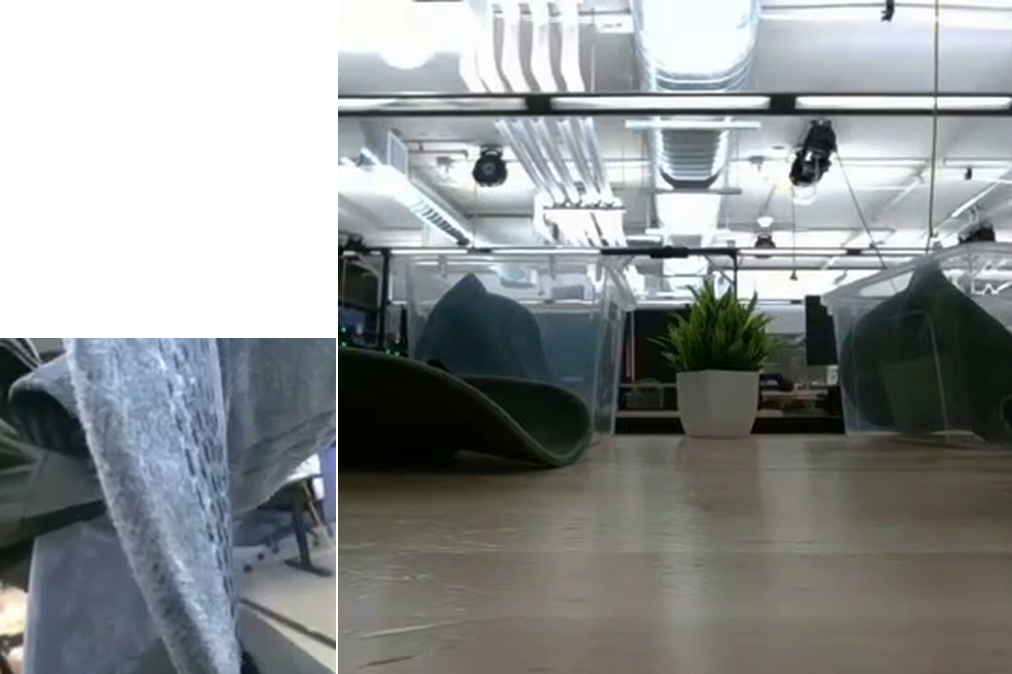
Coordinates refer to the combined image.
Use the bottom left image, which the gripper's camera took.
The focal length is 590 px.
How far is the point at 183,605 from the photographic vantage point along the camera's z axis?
0.240 ft

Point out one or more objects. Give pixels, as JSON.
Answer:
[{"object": "blue hat", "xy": [207, 397]}]

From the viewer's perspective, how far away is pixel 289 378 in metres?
0.144

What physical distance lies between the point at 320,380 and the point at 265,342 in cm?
2.1

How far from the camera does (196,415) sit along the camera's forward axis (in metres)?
0.088

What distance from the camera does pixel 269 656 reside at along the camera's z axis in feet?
0.271

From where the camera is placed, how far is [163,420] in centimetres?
8.0

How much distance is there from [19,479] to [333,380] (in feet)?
0.391

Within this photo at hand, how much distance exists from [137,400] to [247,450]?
0.072 meters

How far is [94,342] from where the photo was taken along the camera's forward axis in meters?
0.073

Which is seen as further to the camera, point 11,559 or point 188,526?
point 11,559

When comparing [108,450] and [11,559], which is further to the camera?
[11,559]

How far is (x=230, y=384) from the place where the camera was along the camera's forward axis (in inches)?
5.27

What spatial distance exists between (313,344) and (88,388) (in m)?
0.087

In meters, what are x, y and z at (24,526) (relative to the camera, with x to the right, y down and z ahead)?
(-0.050, 0.007, 0.207)

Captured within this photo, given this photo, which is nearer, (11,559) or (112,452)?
(112,452)

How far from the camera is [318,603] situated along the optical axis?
4.167m

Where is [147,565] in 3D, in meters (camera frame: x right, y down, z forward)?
(-0.003, 0.007, 0.074)
